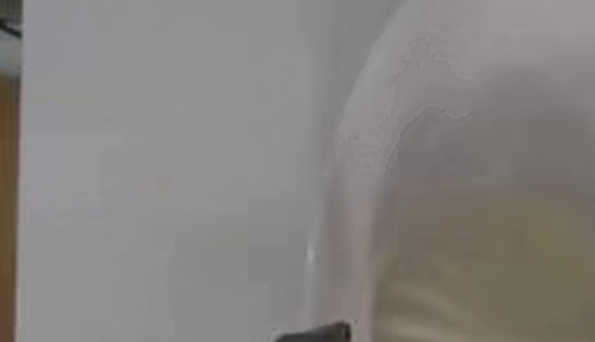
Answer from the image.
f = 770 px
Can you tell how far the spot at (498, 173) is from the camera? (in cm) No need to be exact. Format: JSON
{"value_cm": 24}
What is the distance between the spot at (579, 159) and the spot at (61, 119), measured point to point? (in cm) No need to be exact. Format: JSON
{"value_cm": 18}
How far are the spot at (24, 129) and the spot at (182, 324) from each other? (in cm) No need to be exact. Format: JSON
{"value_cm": 9}
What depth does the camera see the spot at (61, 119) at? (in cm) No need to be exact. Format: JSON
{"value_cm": 30}
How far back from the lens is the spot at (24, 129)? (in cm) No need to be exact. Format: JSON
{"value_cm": 30}
